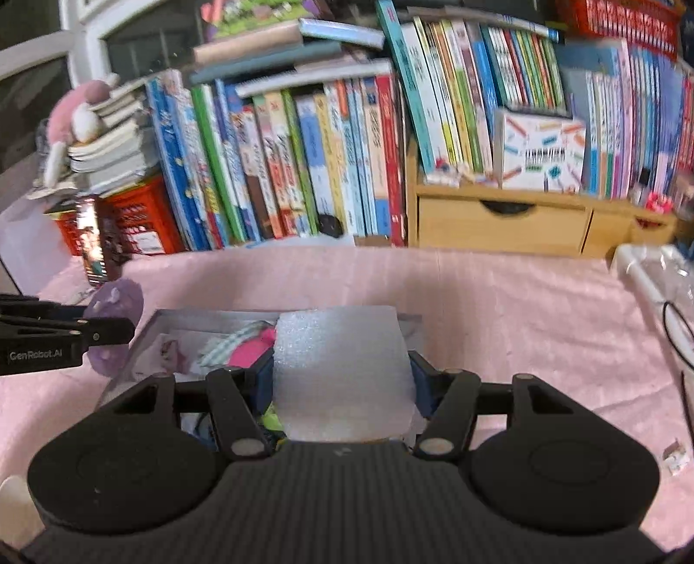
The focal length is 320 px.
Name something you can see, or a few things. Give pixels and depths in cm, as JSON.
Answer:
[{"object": "cluttered tray", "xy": [143, 334], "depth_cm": 30.7}]

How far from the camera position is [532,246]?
1.218 ft

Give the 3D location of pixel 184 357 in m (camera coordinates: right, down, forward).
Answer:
(-0.168, 0.086, 0.305)

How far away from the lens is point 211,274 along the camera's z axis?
0.437 meters

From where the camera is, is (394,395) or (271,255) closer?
(394,395)

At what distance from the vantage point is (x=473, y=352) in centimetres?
28.0

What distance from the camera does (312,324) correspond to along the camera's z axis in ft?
0.442

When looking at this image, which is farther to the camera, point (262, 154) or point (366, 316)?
point (262, 154)

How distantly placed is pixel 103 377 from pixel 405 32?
554 millimetres

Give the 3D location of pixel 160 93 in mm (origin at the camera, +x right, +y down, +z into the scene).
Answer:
(-251, -252, 340)

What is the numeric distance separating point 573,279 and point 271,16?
53.6 cm

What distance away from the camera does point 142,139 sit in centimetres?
36.9

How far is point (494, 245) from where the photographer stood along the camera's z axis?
15.16 inches

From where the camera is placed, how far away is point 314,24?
0.978 ft

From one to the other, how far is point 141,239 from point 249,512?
1.867 ft

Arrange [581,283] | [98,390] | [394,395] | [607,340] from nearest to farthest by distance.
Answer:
[394,395]
[607,340]
[98,390]
[581,283]

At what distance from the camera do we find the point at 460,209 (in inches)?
14.59

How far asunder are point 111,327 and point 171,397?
0.458ft
